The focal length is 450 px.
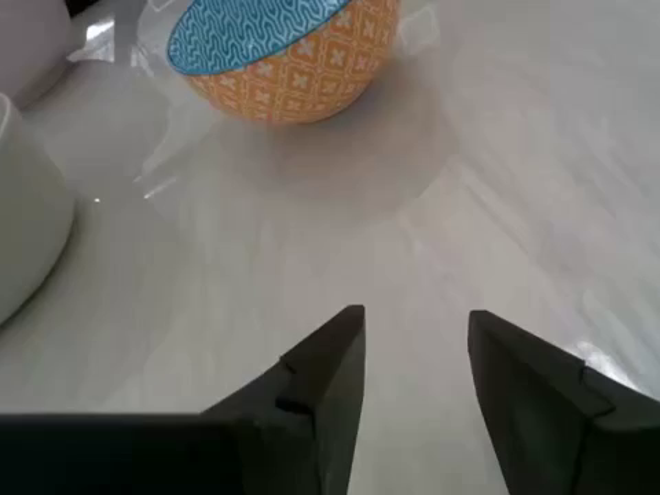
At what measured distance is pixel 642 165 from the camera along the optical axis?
0.485 ft

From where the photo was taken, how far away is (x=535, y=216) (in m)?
0.157

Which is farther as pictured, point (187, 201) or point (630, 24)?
point (187, 201)

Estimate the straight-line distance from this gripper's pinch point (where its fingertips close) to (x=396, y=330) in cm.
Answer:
5.3

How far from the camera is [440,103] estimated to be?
0.213 metres

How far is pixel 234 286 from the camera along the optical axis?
0.208 m

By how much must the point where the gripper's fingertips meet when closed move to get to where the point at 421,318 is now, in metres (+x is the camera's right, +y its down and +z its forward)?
(0.012, 0.006, 0.050)

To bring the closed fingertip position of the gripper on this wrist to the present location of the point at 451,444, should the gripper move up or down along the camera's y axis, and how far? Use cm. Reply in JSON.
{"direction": "down", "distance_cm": 4.1}

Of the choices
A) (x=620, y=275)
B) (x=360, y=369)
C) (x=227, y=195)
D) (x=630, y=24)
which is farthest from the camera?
(x=227, y=195)

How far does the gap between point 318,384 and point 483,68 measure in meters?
0.197

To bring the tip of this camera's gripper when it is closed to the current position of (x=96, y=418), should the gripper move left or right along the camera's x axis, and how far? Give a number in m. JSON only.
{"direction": "left", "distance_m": 0.040}

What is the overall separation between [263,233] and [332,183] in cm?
4.1

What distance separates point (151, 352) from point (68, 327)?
0.069 m

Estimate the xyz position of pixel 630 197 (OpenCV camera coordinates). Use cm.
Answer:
(10.4, -1.7, 14.4)

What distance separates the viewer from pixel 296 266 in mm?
198

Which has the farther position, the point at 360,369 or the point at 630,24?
the point at 630,24

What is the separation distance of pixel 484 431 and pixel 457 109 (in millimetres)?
143

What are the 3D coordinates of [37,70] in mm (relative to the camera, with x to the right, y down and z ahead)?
(-292, -178, 475)

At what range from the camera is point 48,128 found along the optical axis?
41.7cm

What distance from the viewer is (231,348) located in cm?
19.0

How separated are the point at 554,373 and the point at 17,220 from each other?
0.932 feet

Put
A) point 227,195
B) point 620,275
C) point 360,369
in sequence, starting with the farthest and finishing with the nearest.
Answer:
point 227,195 → point 620,275 → point 360,369

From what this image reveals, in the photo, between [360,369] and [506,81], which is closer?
[360,369]

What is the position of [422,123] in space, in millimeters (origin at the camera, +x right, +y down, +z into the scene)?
(45, -60, 211)

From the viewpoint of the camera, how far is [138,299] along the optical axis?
9.22 inches

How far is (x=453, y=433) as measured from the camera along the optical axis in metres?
0.132

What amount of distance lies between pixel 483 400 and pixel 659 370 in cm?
6.4
